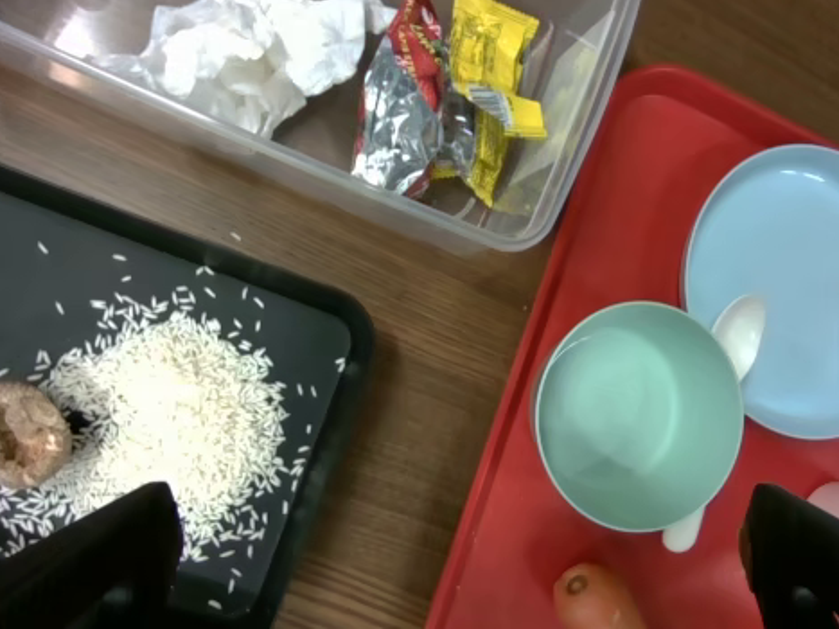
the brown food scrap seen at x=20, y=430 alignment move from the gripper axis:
20.2 centimeters to the left, then 9.4 centimeters down
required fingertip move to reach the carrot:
7.1 centimeters to the right, then 19.8 centimeters down, then 14.0 centimeters forward
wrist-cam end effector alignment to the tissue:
9.6 centimeters to the left, then 6.2 centimeters up
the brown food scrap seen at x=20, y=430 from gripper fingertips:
26.3 centimeters
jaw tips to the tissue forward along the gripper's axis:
21.8 centimeters
